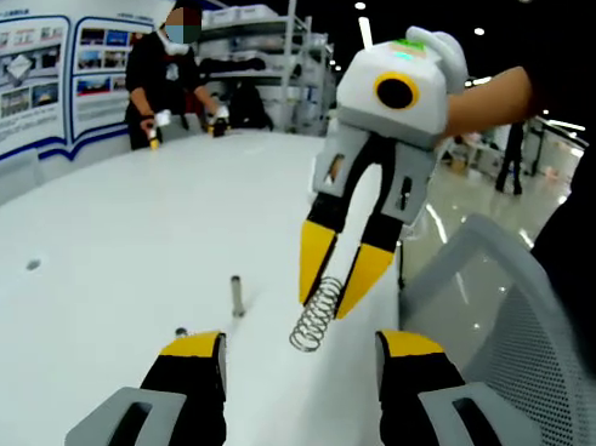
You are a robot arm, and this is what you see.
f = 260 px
From the viewpoint, the spot at pixel (193, 302) is farther than the spot at pixel (357, 121) by approximately 0.137 m.
Seen from the camera, the spot at pixel (304, 356) lies at a depth of 0.253 m.
Between the spot at pixel (304, 276) and the spot at pixel (226, 75), the lens is nearest to the spot at pixel (304, 276).
Looking through the camera, the spot at pixel (287, 67) is about 1.939 m away.
The estimated depth of the spot at pixel (418, 322) from the camera is 0.287 m.
